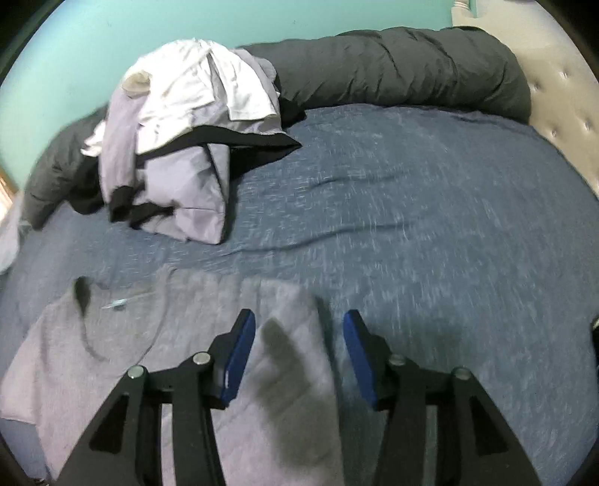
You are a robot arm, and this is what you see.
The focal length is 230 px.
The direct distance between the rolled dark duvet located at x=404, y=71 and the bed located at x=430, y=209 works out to 36cm.
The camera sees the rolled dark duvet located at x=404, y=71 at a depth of 33cm.
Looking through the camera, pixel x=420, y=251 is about 20cm away.
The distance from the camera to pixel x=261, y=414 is 12cm.
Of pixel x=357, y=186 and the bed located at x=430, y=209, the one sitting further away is pixel x=357, y=186.
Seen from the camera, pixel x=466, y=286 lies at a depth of 17cm.
